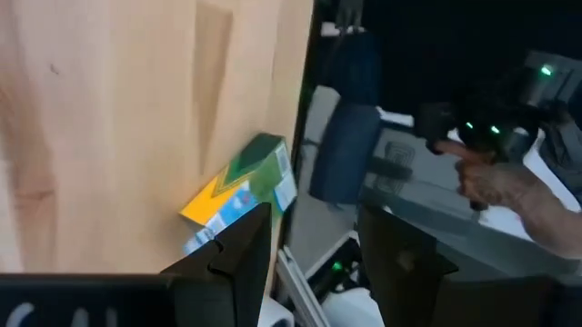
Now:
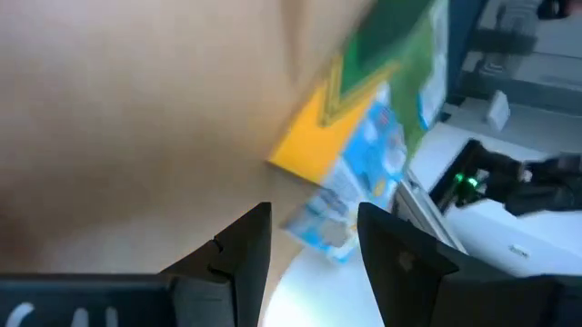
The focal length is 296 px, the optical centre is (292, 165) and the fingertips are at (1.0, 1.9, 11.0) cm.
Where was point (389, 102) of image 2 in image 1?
[249, 189]
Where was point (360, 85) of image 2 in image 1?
[235, 179]
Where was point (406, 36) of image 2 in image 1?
[261, 160]
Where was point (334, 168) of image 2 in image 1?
[213, 218]
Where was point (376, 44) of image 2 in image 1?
[248, 160]
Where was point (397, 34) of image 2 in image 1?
[259, 158]
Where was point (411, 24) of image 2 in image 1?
[265, 155]
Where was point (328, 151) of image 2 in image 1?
[212, 209]
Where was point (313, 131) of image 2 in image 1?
[206, 199]
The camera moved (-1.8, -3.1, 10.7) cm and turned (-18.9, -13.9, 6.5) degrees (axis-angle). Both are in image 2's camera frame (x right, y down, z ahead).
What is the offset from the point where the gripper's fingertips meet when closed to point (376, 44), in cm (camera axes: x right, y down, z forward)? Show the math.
Same point in image 1: (248, 160)
Lens distortion: small
Without the rotation = (248, 160) rotated by (18.9, 13.9, -6.5) degrees = (314, 59)
Parallax in x = 314 - 376 = -62 px
Pixels from centre = 314 - 292 = 22 px
Depth = (focal length × move right - pixels from centre × move ahead) / parallax = (296 × (-1.8) - 22 × 10.7) / (-62) = (-532.8 - 235.4) / (-62) = -768.2 / (-62) = 12.4 cm
Right of the camera = (x - centre x) × depth / focal length = (376 - 292) × 12.4 / 296 = 3.5 cm
Down from the camera = (y - centre y) × depth / focal length = (44 - 165) × 12.4 / 296 = -5.1 cm
Offset = (right, down, depth) - fingertips = (3.5, -5.1, 12.4) - (1.0, 1.9, 11.0) = (2.5, -7.0, 1.4) cm
Between the fingers? no
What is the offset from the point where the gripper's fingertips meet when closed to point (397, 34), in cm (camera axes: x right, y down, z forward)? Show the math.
Same point in image 1: (259, 158)
Lens distortion: small
Without the rotation = (259, 158) rotated by (18.9, 13.9, -6.5) degrees = (325, 55)
Parallax in x = 325 - 397 = -72 px
Pixels from centre = 325 - 292 = 33 px
Depth = (focal length × move right - pixels from centre × move ahead) / parallax = (296 × (-1.8) - 33 × 10.7) / (-72) = (-532.8 - 353.1) / (-72) = -885.9 / (-72) = 12.3 cm
Right of the camera = (x - centre x) × depth / focal length = (397 - 292) × 12.3 / 296 = 4.4 cm
Down from the camera = (y - centre y) × depth / focal length = (34 - 165) × 12.3 / 296 = -5.4 cm
Offset = (right, down, depth) - fingertips = (4.4, -5.4, 12.3) - (1.0, 1.9, 11.0) = (3.4, -7.3, 1.3) cm
Between the fingers? no
